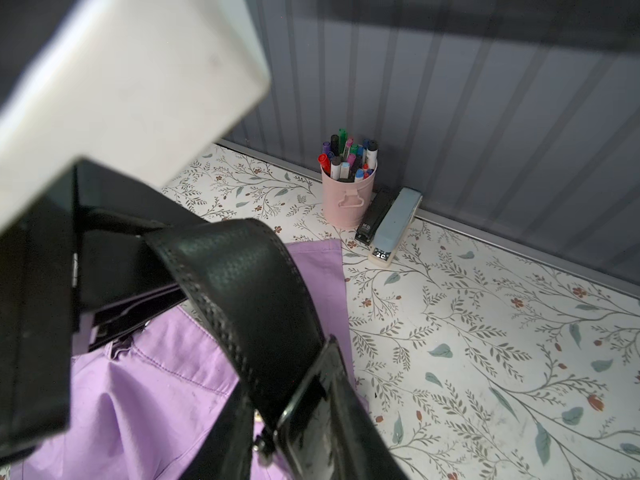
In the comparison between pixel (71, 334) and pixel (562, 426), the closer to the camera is pixel (71, 334).
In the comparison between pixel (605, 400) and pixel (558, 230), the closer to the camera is pixel (605, 400).
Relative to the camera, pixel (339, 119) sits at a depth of 51 centimeters.
